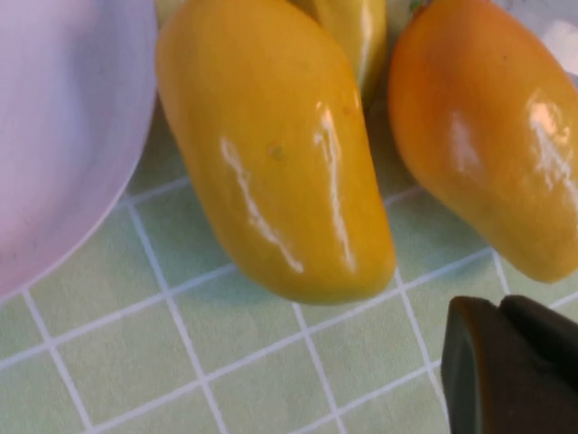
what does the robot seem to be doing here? probably picking up or sorting produce
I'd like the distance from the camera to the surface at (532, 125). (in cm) 18.9
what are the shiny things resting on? they're on a green surface with a grid of pale lines.
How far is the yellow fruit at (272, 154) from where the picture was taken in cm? 16.6
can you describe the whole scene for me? it's a close-up of a few glossy yellow-orange items that look like fruit or peppers, lying on a green surface with pale grid lines. part of a smooth pale pink plate or dish shows on the left. a dark gripper finger pokes in at the bottom right corner.
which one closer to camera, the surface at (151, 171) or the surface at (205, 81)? surface at (205, 81)
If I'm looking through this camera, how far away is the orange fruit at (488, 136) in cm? 19.0
